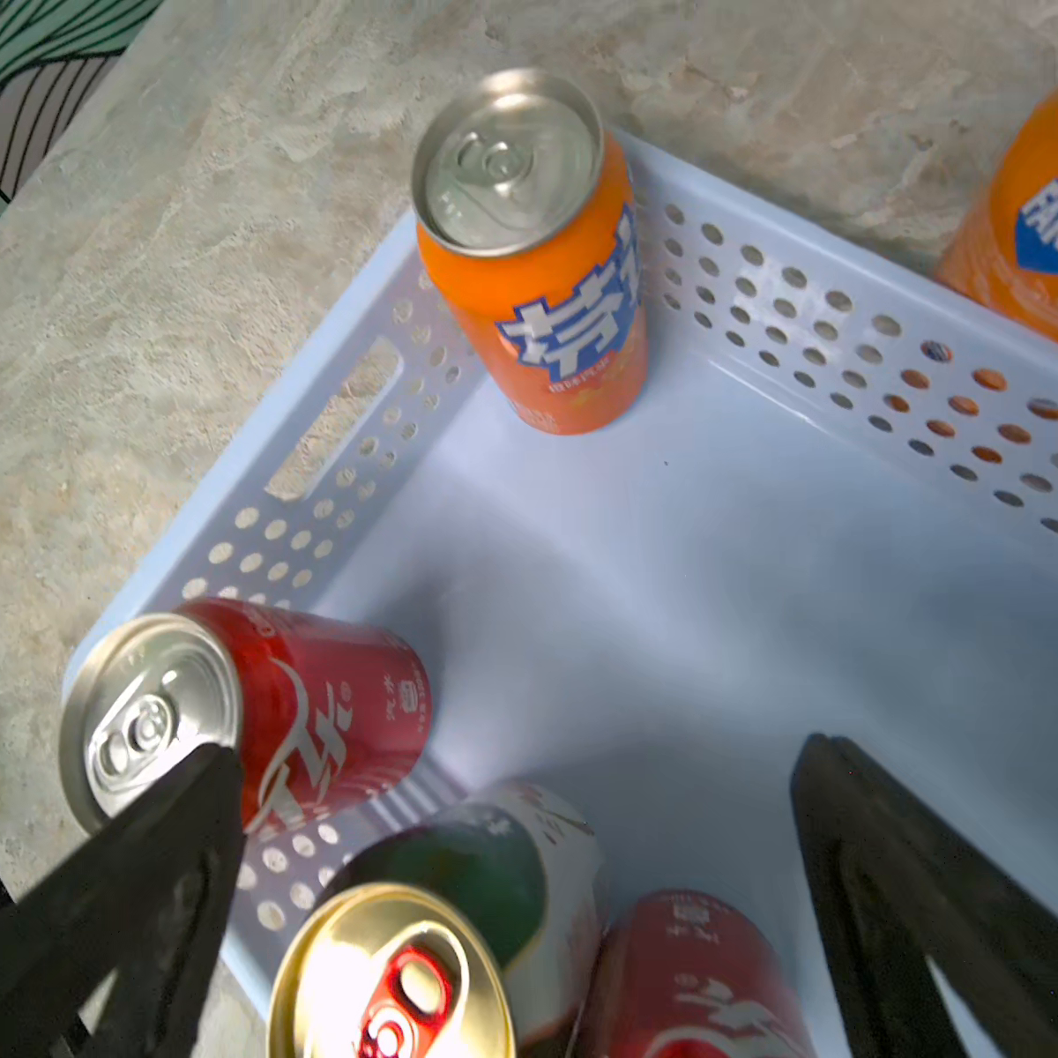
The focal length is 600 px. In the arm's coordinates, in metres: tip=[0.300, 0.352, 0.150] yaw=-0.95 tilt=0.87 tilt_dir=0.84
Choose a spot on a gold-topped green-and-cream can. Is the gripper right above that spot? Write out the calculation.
Gold-topped green-and-cream can: at (393, 981)
Going straight down, the gripper lands at: (600, 816)
Offset right in the image ~ -0.030 m
Offset up in the image ~ -0.023 m
Image right, in the arm's axes = (cos(yaw), sin(yaw)) = (cos(-0.95), sin(-0.95)) = (0.582, -0.813)
Image up, in the arm's axes = (-sin(yaw), cos(yaw)) = (0.813, 0.582)
Move = offset right * image right + offset up * image up = -0.030 * (0.582, -0.813) + (-0.023) * (0.813, 0.582) = (-0.036, 0.011) m
New position = tip + move = (0.300, 0.352) + (-0.036, 0.011) = (0.264, 0.363) m
Length of the move = sqrt((-0.036)**2 + 0.011**2) = 0.038 m
Lined up (within 0.02 m)? 0.038 >= 0.02, so no
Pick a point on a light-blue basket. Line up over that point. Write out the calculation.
Light-blue basket: at (841, 367)
Going straight down, the gripper lands at: (600, 816)
Offset right in the image ~ 0.091 m
Offset up in the image ~ 0.132 m
Image right, in the arm's axes = (cos(yaw), sin(yaw)) = (cos(-0.95), sin(-0.95)) = (0.582, -0.813)
Image up, in the arm's axes = (-sin(yaw), cos(yaw)) = (0.813, 0.582)
Move = offset right * image right + offset up * image up = 0.091 * (0.582, -0.813) + 0.132 * (0.813, 0.582) = (0.160, 0.003) m
New position = tip + move = (0.300, 0.352) + (0.160, 0.003) = (0.460, 0.355) m
Length of the move = sqrt(0.160**2 + 0.003**2) = 0.160 m
Lined up to begin with (within 0.02 m)? 0.160 >= 0.02, so no
